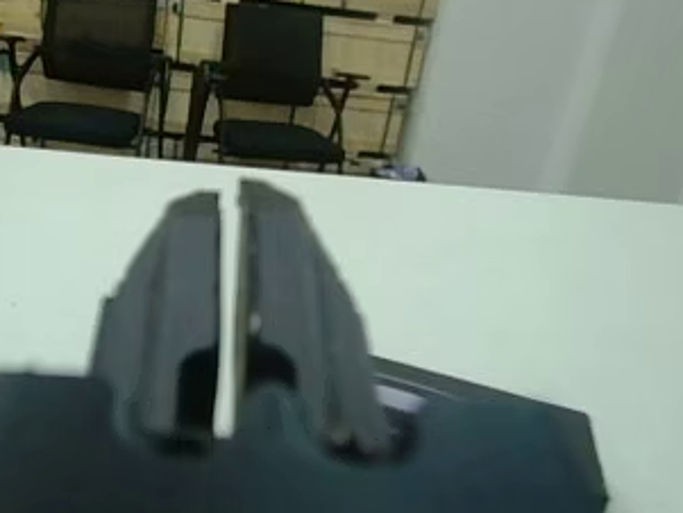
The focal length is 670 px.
Query: How far is the spot at (32, 194) from me, looking through this camera in cm? Round it. Say it as you would aloud.
Result: Forty-seven centimetres.
Query: How far would I have to move to get from the spot at (448, 32) to the spot at (339, 14) in a straight line in cm? Round it. Say it as you would aloud.
Result: Forty-six centimetres.
Query: Am I right that the spot at (125, 1) is closer to the camera than the spot at (448, 32), or not? Return a boolean.
Result: True
Query: Depth check: is the spot at (302, 12) in front of the spot at (541, 148) from the camera's point of view? Return a boolean.
Result: True
Query: Distance between the spot at (661, 137) and the spot at (541, 148) please
Give it in cm. Round it. Say it as you would aloud.
Result: Forty-four centimetres.
Query: How far from the camera would you say the spot at (661, 137) is in cm? Round it. Say it as you would aloud.
Result: Two hundred ninety-four centimetres.
Query: Camera distance of the spot at (339, 14) in cm? Round it. Say it as you would aloud.
Result: Two hundred ninety centimetres.
